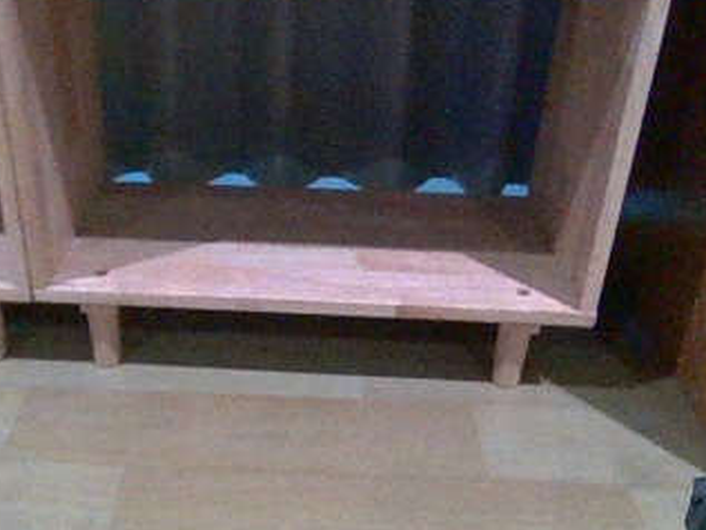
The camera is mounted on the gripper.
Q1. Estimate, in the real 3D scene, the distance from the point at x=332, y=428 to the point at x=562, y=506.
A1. 24.8 cm

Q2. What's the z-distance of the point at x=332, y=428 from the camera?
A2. 96.7 cm

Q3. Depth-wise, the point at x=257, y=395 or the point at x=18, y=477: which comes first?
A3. The point at x=18, y=477

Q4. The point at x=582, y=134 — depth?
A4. 98.6 cm

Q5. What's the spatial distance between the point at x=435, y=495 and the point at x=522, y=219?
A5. 41.9 cm

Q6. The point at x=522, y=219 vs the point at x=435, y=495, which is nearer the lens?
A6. The point at x=435, y=495

